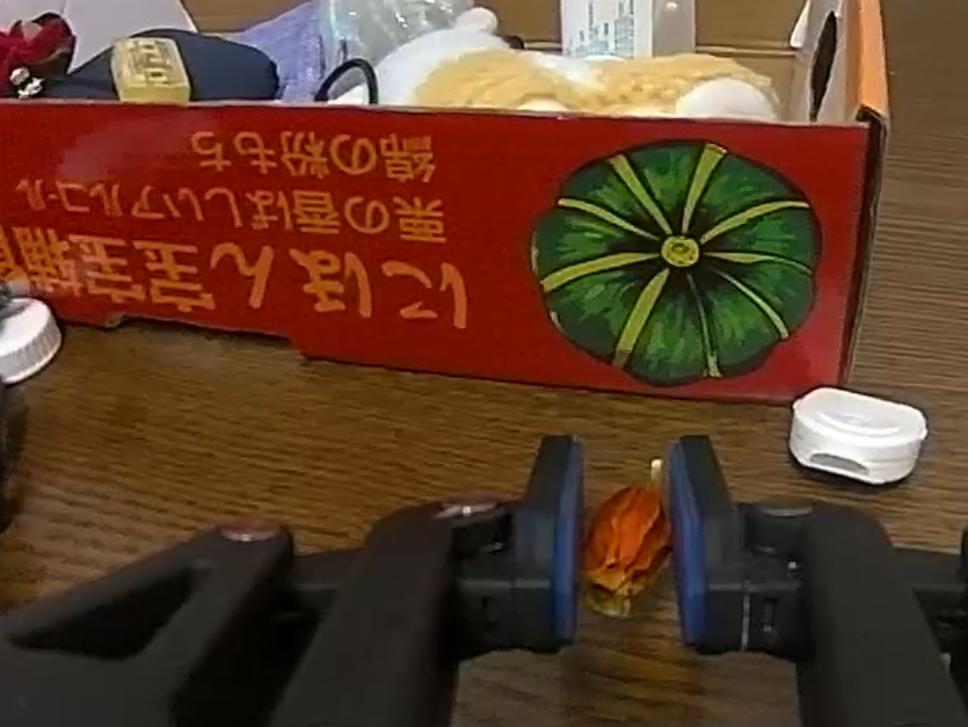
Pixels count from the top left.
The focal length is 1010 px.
Going by the photo, to move the small white case at pixel (856, 434) to where the box at pixel (350, 232) is, would you go right or left?
Left
Toward the small white case at pixel (856, 434) in the image: is the box at pixel (350, 232) moved up or down?
Down
Is the small white case at pixel (856, 434) wider than 15 millimeters across? (Y/N)
Y
